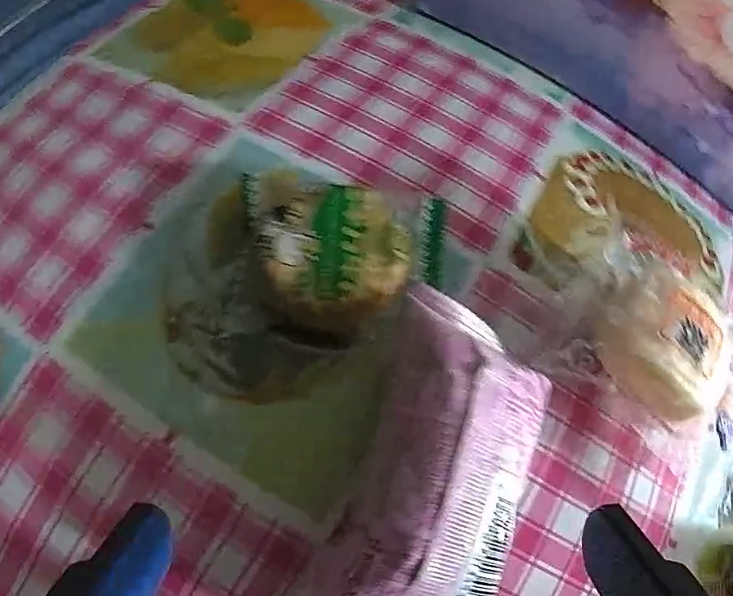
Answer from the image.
Could you tell me how far apart the spot at column 266, row 525 and the round green-striped wrapped cake near column 332, row 255 really are (cm)? Roughly is fine. Number only. 9
What's farther from the viewpoint: the crinkly pink snack packet near column 450, row 459 or the round green-striped wrapped cake near column 332, row 255? round green-striped wrapped cake
camera to the spot at column 218, row 195 distance pls
(in cm) Roughly is fine. Number only. 20
